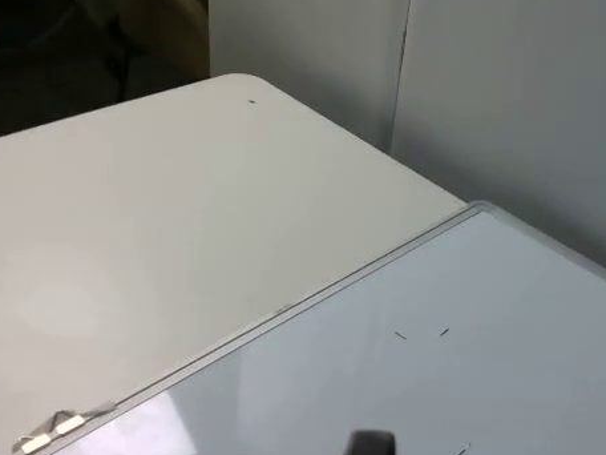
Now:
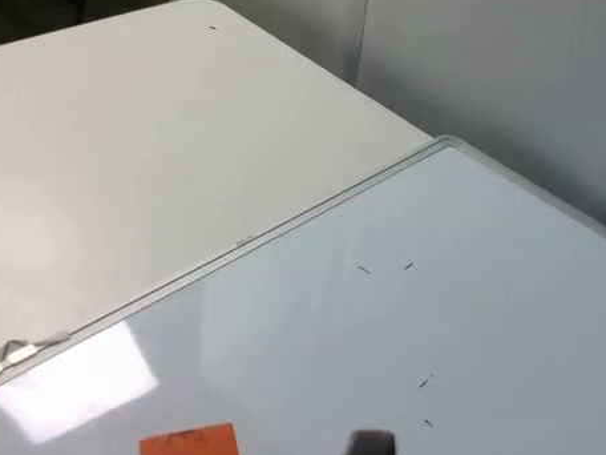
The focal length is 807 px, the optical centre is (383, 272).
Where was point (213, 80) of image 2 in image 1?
[252, 151]
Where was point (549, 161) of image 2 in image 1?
[582, 225]
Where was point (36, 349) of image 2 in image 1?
[83, 419]
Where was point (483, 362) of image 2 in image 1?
[520, 429]
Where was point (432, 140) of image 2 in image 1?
[465, 205]
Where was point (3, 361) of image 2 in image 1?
[51, 432]
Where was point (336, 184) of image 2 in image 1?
[372, 250]
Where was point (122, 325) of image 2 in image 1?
[165, 394]
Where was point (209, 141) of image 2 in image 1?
[248, 211]
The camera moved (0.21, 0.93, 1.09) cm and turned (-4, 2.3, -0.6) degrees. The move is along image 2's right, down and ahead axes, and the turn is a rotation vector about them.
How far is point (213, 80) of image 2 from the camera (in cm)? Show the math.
In image 1: (252, 151)
Lens distortion: small
With the camera's turn undone = (252, 151) rotated by (4, -2.3, 0.6) degrees = (218, 90)
Shift in y = 90 − 80 = 10 px
Pixels from centre = 90 − 272 = -182 px
Depth = (focal length × move down − pixels from centre × move ahead) ÷ shift = (807 × 0.93 − (-182) × 1.09) ÷ 10 = (750.51 − (-198.38)) ÷ 10 = 948.89 ÷ 10 = 94.9 cm
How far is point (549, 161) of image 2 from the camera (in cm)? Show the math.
In image 1: (582, 225)
Lens distortion: small
With the camera's turn undone = (582, 225) rotated by (4, -2.3, 0.6) degrees = (550, 171)
Shift in y = 171 − 161 = 10 px
Pixels from centre = 171 − 272 = -101 px
Depth = (focal length × move down − pixels from centre × move ahead) ÷ shift = (807 × 0.93 − (-101) × 1.09) ÷ 10 = (750.51 − (-110.09)) ÷ 10 = 860.6 ÷ 10 = 86.1 cm
